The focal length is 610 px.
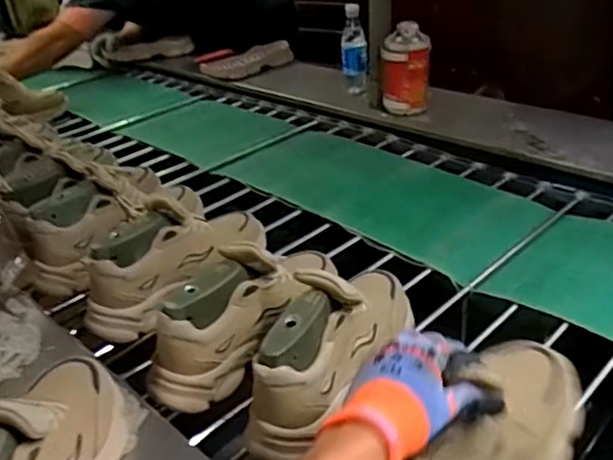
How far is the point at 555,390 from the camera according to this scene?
0.568 m

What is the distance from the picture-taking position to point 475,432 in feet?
1.687

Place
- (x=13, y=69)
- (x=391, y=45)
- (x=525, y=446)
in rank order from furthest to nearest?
1. (x=13, y=69)
2. (x=391, y=45)
3. (x=525, y=446)

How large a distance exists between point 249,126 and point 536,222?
0.724m

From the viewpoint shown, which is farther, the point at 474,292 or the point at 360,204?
the point at 360,204

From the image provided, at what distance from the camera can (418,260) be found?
0.957 meters

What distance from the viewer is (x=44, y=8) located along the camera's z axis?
2.605 metres

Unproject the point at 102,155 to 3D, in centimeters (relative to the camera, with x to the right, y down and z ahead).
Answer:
(-41.6, -15.2, 123.8)

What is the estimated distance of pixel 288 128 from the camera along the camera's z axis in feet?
4.800

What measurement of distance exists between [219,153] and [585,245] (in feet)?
2.537

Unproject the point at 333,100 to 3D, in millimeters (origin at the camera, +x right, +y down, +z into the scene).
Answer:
(69, -329, 1544)

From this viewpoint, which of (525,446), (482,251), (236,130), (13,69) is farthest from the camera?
(13,69)

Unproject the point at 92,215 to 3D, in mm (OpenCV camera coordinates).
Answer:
(-323, -21, 915)

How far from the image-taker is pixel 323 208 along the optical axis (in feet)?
3.601

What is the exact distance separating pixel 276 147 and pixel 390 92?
0.926ft

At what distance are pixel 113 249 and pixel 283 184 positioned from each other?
482 millimetres

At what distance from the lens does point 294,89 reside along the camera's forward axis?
65.28 inches

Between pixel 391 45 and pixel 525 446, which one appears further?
pixel 391 45

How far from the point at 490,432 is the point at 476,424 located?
0.95 inches

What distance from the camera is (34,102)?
161.6 cm

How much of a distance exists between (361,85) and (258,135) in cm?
30.7

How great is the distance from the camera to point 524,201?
3.590 ft

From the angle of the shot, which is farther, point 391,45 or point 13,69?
point 13,69
